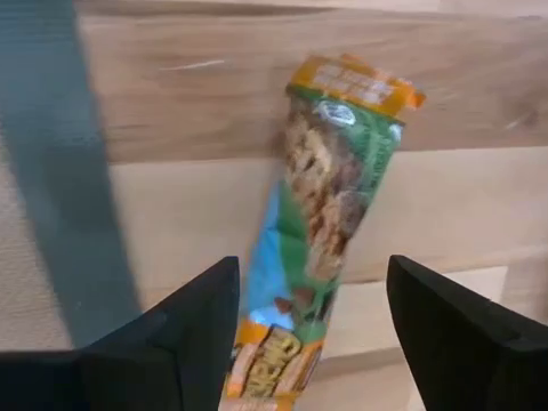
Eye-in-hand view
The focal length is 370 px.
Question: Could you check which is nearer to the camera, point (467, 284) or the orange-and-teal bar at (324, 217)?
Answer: The orange-and-teal bar at (324, 217) is closest.

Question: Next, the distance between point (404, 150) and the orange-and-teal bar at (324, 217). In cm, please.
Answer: Roughly 4.4 centimeters.

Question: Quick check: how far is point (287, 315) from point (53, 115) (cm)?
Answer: approx 9.3 centimeters

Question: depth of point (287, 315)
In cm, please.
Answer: The depth is 12.2 centimeters.

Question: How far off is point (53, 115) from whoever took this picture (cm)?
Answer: Point (53, 115) sits about 10.6 centimeters away.

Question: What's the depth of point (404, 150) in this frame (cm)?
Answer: 13.1 centimeters, roughly.

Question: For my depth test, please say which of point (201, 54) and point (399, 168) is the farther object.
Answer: Point (399, 168) is further.

